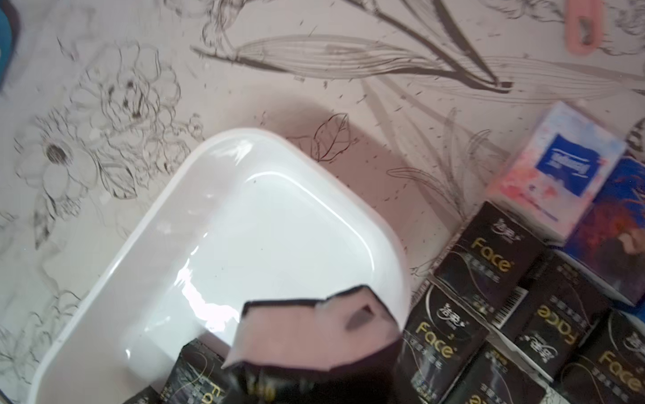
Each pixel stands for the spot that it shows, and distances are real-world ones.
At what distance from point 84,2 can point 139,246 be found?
0.253 m

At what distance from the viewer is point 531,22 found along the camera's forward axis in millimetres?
235

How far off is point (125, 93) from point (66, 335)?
7.53 inches

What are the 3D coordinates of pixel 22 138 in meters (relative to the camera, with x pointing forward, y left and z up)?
(0.286, 0.289, 0.057)

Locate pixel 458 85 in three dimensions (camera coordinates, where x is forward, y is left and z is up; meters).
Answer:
(0.240, -0.110, 0.088)

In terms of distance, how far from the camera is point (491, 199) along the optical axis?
0.219 m

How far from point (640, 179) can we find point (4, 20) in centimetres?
54.8

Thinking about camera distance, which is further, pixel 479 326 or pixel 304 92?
pixel 304 92

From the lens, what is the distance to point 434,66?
0.243m

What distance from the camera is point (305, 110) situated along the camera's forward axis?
25.4cm

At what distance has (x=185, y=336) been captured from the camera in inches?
9.99

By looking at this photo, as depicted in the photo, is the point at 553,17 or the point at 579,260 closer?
the point at 579,260

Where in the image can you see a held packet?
(312, 327)

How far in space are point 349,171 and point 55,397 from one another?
25.0 centimetres

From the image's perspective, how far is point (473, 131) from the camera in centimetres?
23.7

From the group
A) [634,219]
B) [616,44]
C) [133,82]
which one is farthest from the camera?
[133,82]

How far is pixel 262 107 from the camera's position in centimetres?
25.9

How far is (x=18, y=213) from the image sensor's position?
28.2 cm
